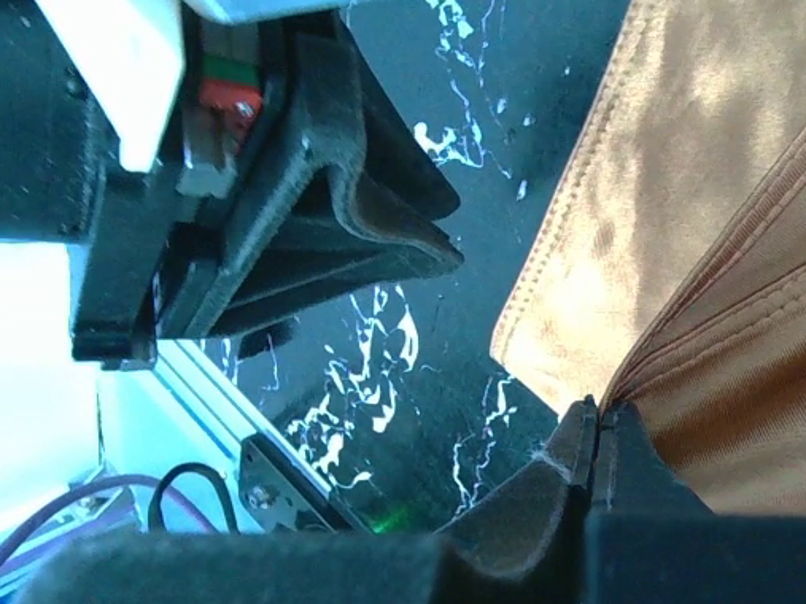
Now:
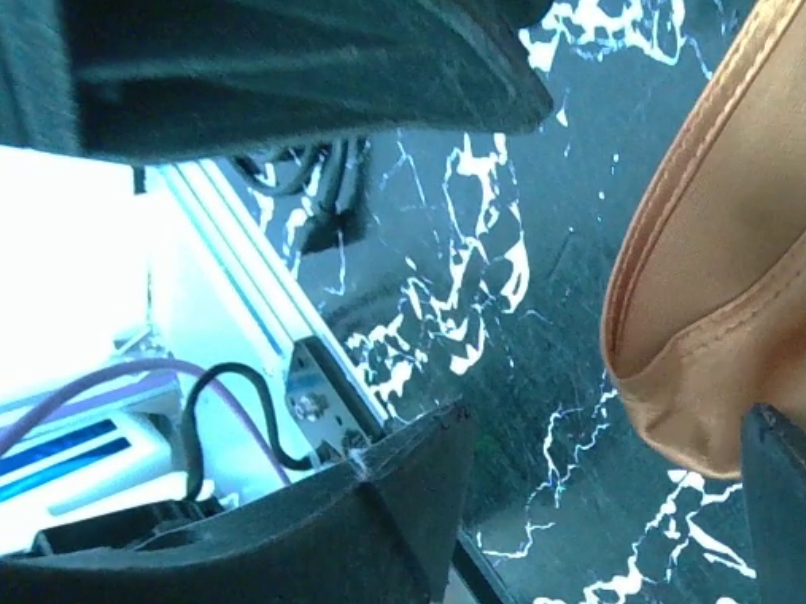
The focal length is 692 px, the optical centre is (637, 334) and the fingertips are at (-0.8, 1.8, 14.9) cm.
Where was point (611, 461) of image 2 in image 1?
[503, 471]
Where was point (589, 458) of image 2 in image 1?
[487, 474]
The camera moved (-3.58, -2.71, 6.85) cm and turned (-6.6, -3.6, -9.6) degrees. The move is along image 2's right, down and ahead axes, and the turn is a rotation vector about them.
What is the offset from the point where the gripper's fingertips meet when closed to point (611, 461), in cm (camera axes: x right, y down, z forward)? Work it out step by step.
Match in image 1: (503, 471)
Lens distortion: small
Without the rotation = (503, 471) rotated by (6.6, 3.6, 9.6) degrees = (535, 369)
Disparity in y = 369 − 461 = -92 px
Pixels from centre = 369 − 334 = 35 px
Depth = (focal length × move down − pixels from centre × move ahead) ÷ disparity = (692 × (-2.71) − 35 × 6.85) ÷ (-92) = (-1875.32 − 239.75) ÷ (-92) = -2115.07 ÷ (-92) = 23.0 cm
Right of the camera = (x − centre x) × depth ÷ focal length = (611 − 637) × 23.0 ÷ 692 = -0.9 cm
Down from the camera = (y − centre y) × depth ÷ focal length = (461 − 334) × 23.0 ÷ 692 = 4.2 cm
From the fingertips = (right, down, depth) − fingertips = (-0.9, 4.2, 23.0) − (-0.8, 1.8, 14.9) = (-0.1, 2.4, 8.1) cm
Between the fingers? no
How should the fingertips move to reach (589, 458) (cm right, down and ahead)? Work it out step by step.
Match in image 1: (487, 474)
Lens distortion: small
Without the rotation = (487, 474) rotated by (6.6, 3.6, 9.6) degrees = (520, 369)
Disparity in y = 369 − 458 = -89 px
Pixels from centre = 369 − 334 = 35 px
Depth = (focal length × move down − pixels from centre × move ahead) ÷ disparity = (692 × (-2.71) − 35 × 6.85) ÷ (-89) = (-1875.32 − 239.75) ÷ (-89) = -2115.07 ÷ (-89) = 23.8 cm
Right of the camera = (x − centre x) × depth ÷ focal length = (589 − 637) × 23.8 ÷ 692 = -1.7 cm
Down from the camera = (y − centre y) × depth ÷ focal length = (458 − 334) × 23.8 ÷ 692 = 4.3 cm
From the fingertips = (right, down, depth) − fingertips = (-1.7, 4.3, 23.8) − (-0.8, 1.8, 14.9) = (-0.9, 2.5, 8.9) cm
Between the fingers? no
